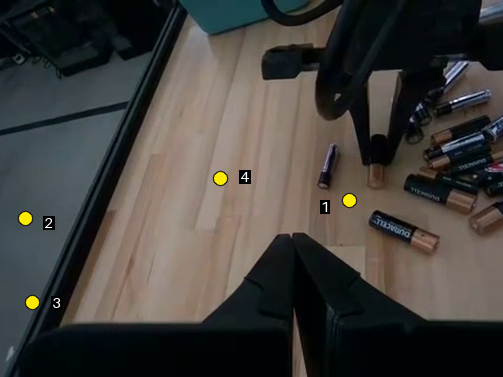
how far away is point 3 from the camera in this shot It's 155.5 cm away.
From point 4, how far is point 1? Roughly 13.6 cm in a straight line.
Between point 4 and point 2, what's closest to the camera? Point 4 is closest.
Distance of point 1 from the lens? Roughly 28.5 cm.
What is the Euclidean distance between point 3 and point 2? I get 58.4 cm.
